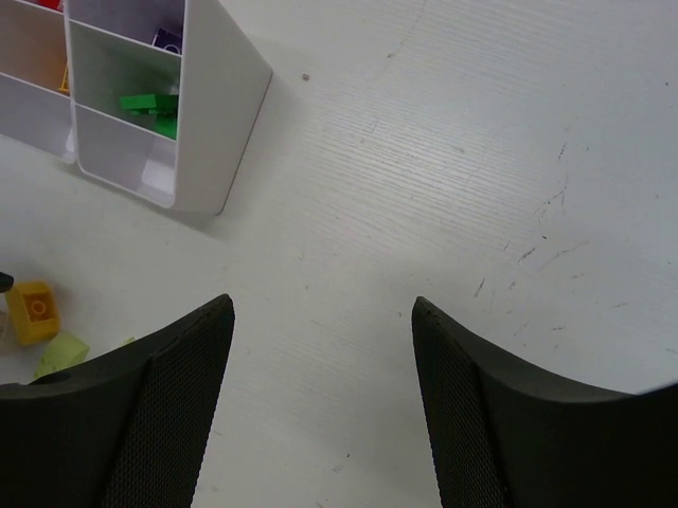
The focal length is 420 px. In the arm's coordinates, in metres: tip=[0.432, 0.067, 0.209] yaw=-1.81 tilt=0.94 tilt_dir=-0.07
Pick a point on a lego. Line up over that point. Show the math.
Lego: pixel (34, 312)
Going straight down, the gripper lands at: (386, 288)
Gap right in the image ≈ -0.335 m
Gap up in the image ≈ -0.028 m
Image right, in the arm's axes = (cos(yaw), sin(yaw)) = (cos(-1.81), sin(-1.81)) = (-0.237, -0.972)
Image up, in the arm's axes = (-sin(yaw), cos(yaw)) = (0.972, -0.237)
Move = gap right × image right + gap up × image up = -0.335 × (-0.237, -0.972) + (-0.028) × (0.972, -0.237) = (0.052, 0.332) m
Goal = tip + move = (0.432, 0.067) + (0.052, 0.332) = (0.484, 0.399) m
Distance to move = √(0.052² + 0.332²) = 0.336 m
Lined up already (within 0.02 m)? 0.336 ≥ 0.02, so no
